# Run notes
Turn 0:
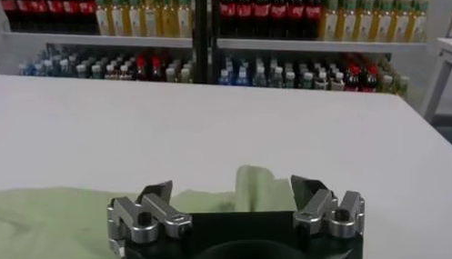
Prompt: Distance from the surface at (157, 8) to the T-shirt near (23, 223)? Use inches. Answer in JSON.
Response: {"estimate_in": 45.1}

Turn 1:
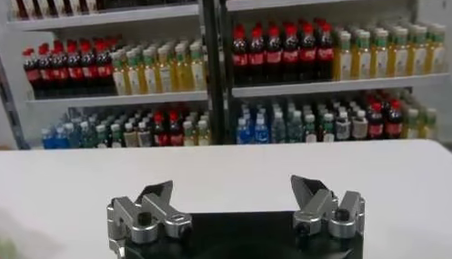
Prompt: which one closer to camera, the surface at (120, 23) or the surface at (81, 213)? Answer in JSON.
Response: {"estimate": "surface at (81, 213)"}

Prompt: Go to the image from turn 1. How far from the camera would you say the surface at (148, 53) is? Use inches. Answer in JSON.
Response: {"estimate_in": 51.2}

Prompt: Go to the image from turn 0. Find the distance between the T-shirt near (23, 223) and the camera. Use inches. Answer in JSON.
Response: {"estimate_in": 12.1}

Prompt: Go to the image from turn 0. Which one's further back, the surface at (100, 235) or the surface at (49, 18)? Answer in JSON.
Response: {"estimate": "surface at (49, 18)"}

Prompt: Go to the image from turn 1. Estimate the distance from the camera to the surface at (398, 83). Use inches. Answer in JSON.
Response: {"estimate_in": 46.7}

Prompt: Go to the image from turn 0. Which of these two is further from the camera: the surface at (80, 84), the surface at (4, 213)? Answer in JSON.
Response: {"estimate": "surface at (80, 84)"}

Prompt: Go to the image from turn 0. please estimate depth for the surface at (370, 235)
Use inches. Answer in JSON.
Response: {"estimate_in": 11.6}

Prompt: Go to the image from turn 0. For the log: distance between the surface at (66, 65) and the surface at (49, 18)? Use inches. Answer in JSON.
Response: {"estimate_in": 8.7}

